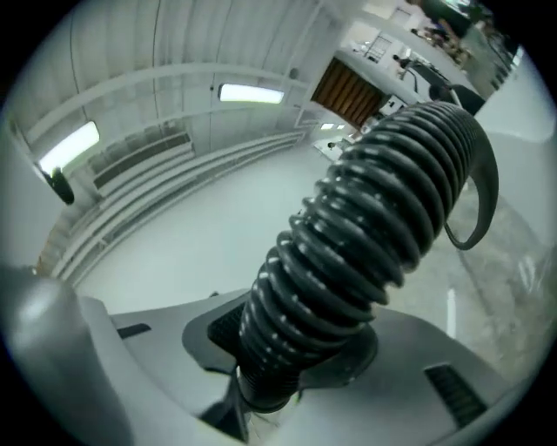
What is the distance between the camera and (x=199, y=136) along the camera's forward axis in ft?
5.14

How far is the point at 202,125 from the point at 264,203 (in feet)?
5.08

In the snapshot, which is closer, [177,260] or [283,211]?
[177,260]

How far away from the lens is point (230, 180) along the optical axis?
2.19 m

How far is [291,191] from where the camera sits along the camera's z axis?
2.59 metres

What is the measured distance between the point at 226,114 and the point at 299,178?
192.1 cm

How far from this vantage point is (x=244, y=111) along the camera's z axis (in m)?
1.77

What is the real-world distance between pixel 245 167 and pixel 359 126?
12.455ft

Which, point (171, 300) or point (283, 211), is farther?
point (283, 211)

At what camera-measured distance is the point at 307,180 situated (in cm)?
294.9

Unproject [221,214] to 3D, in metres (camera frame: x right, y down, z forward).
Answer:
(-0.875, -0.143, 1.853)

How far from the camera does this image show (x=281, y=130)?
2952 millimetres

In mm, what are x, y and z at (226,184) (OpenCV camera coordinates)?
(-927, -692, 2127)

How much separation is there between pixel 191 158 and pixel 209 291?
5.747 feet

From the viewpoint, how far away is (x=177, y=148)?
4.014 feet

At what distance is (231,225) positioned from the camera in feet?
6.03

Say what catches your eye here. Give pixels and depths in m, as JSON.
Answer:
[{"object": "ribbed hose", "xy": [373, 235], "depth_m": 0.042}]

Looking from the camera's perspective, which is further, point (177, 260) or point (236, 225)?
point (236, 225)
